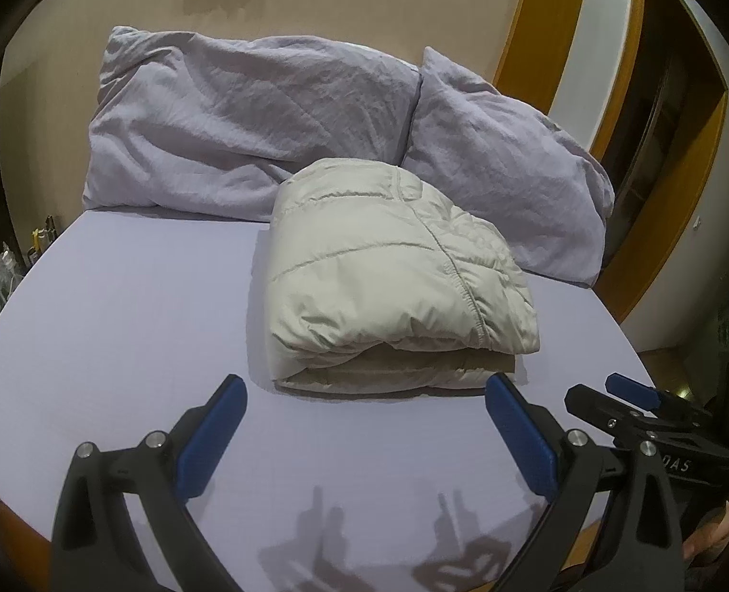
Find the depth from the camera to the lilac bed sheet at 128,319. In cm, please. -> 24.9
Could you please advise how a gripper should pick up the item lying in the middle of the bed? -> Pinch a fold of fabric gently
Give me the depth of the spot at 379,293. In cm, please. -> 20.1
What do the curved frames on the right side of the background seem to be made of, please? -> They seem to be made of orange-brown wood.
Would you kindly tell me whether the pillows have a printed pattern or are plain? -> Plain, with wrinkles
